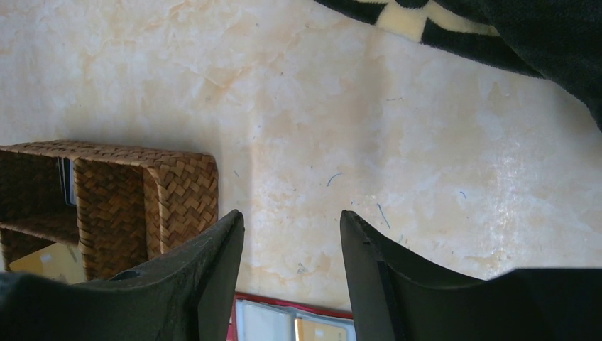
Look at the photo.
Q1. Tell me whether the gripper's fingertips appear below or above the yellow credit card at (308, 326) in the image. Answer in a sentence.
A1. In the image, the gripper's fingertips are above the yellow credit card at (308, 326).

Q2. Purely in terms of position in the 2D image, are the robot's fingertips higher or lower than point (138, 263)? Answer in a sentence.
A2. The robot's fingertips are higher in the 2D image.

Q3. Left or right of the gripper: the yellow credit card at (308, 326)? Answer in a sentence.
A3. To reach the yellow credit card at (308, 326), the hand has to go right.

